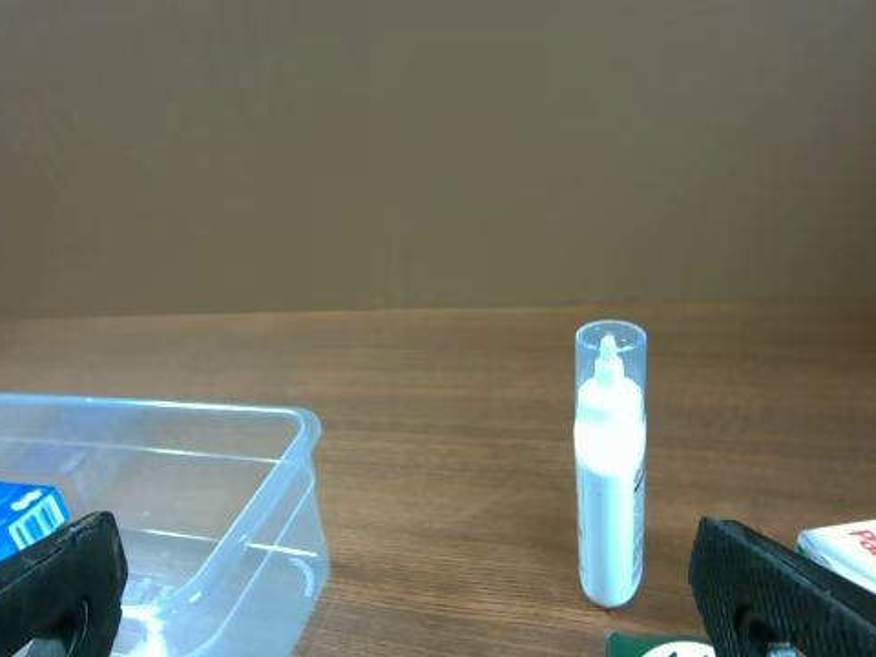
1. Am I, at my fingertips, closer than 0.2 meters to the container at [196, 468]? Answer yes or no.
no
2. Looking at the image, does the spray bottle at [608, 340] sit to the right of the end effector? Answer yes or no.
yes
3. Along the tool's pointing axis, how far past the tip is the spray bottle, in meters? Leave out the unit.
0.153
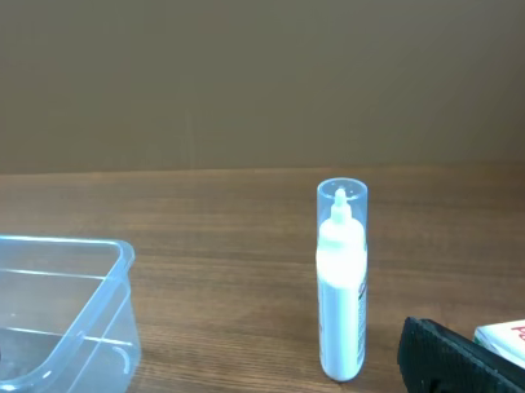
4. Am I, at my fingertips, closer than 0.63 meters to the container at [48, 285]? Answer yes or no.
yes
5. Looking at the image, does the spray bottle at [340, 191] sit to the right of the end effector? Answer yes or no.
yes
6. Along the tool's pointing axis, how far past the tip is the spray bottle, in meters? Leave out the unit.
0.153
